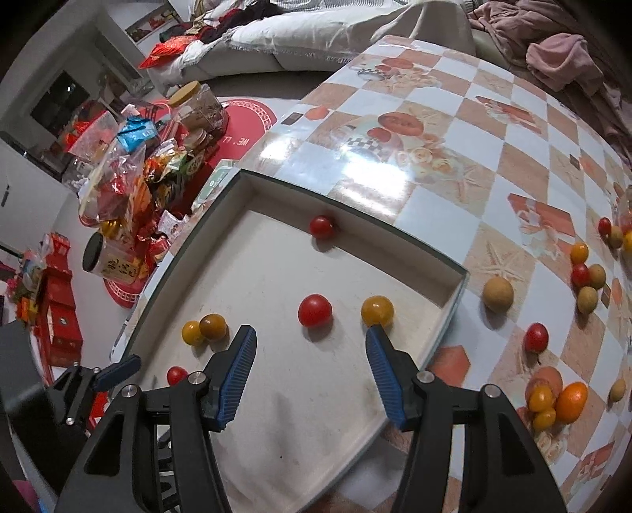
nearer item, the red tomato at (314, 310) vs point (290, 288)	the red tomato at (314, 310)
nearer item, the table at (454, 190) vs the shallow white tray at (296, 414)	the shallow white tray
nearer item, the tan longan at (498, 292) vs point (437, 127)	the tan longan at (498, 292)
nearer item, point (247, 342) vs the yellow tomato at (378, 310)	point (247, 342)
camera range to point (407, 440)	5.3 inches
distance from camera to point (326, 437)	5.8 inches
